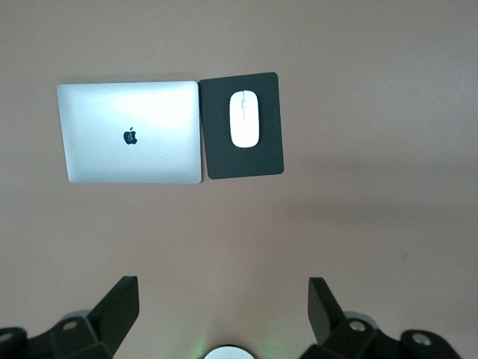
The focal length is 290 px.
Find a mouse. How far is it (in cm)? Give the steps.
Pixel: (243, 104)
Edge pixels: (244, 90), (244, 147)
Apparent size = 147 - 90 = 57 px
Actual size ≈ 11.4 cm
Depth = focal length · actual size / apparent size = 290 · 11.4 / 57 = 58.0 cm
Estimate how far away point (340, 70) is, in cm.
57.2
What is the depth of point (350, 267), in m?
0.651
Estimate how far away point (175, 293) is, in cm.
69.1
